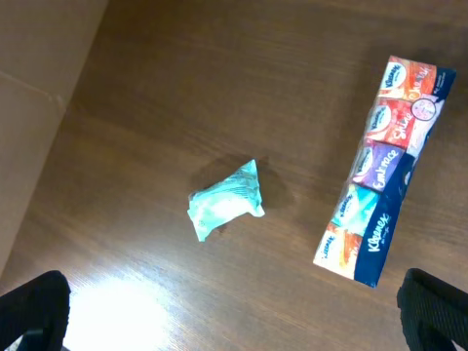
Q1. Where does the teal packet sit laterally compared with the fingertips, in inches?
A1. Left 0.9 inches

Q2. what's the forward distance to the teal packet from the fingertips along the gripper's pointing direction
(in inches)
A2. Roughly 11.9 inches

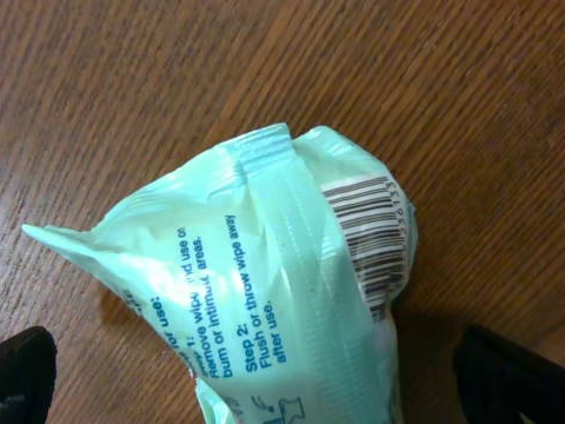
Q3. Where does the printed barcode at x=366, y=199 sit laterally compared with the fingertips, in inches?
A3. Right 0.7 inches

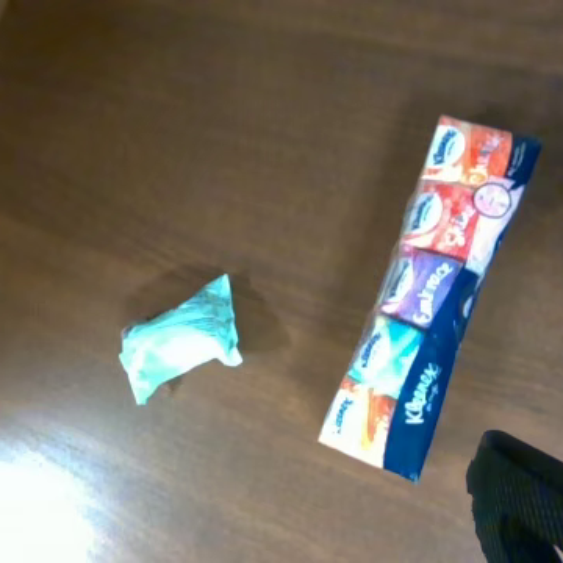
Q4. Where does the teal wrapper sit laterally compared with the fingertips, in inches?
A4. Left 1.3 inches

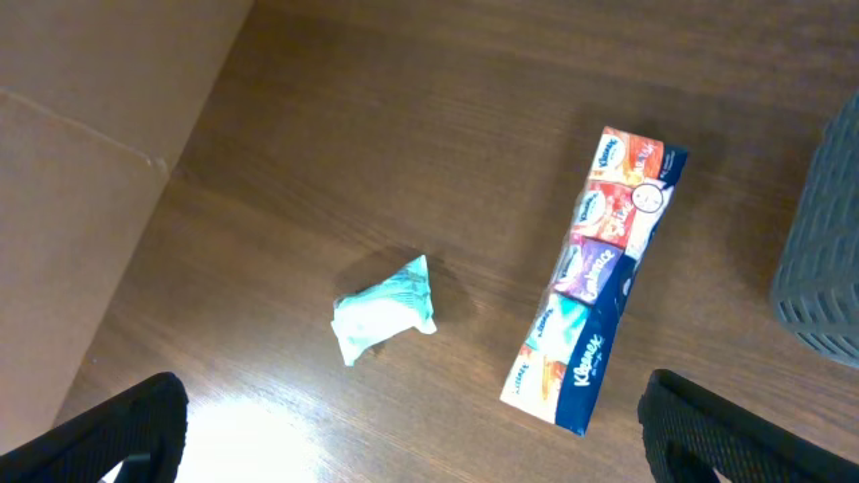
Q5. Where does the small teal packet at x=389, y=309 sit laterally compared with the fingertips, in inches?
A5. Left 1.6 inches

